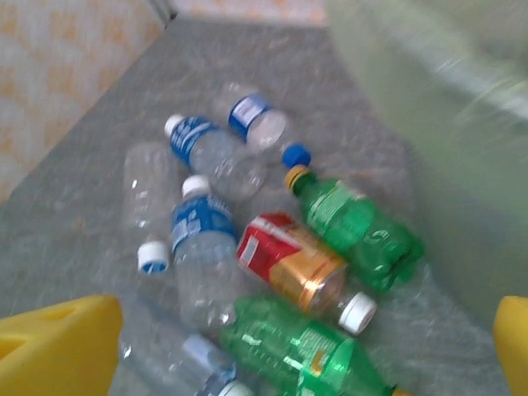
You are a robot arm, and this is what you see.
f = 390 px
How far left or right should I steer the arm to line up with the green bottle located at (380, 250) in inches? Round it. Answer: Right by 2 inches
What depth would a depth sensor at the camera report for the green bottle located at (380, 250) in inches? Round it. Answer: Approx. 13 inches
